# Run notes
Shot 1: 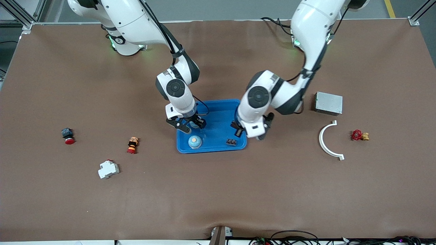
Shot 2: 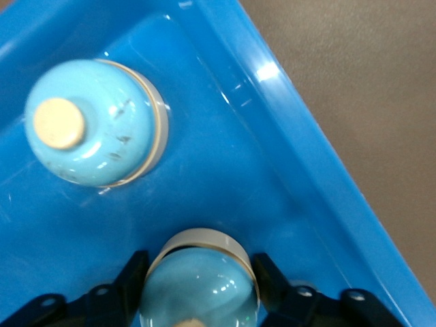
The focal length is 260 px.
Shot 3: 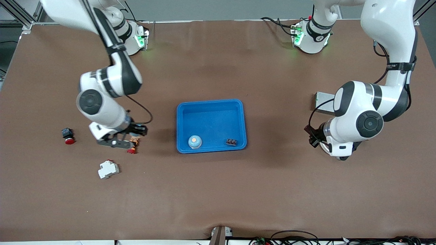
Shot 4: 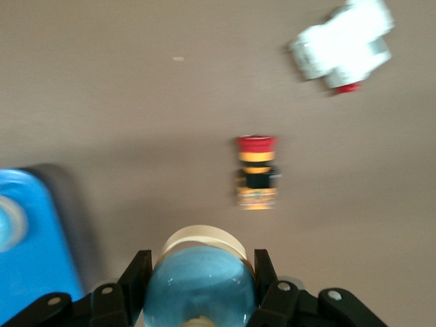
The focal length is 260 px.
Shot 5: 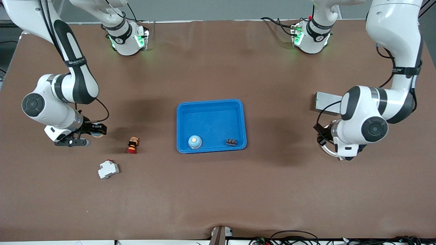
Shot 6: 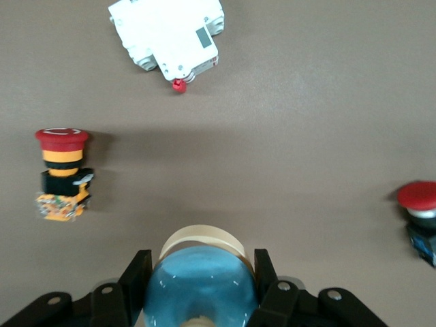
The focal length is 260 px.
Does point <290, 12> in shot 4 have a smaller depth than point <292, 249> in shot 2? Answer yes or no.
No
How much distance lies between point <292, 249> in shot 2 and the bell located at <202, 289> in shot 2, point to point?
6 cm
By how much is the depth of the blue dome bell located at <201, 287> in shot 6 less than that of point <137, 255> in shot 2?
3 cm
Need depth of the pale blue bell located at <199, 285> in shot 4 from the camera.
11 cm
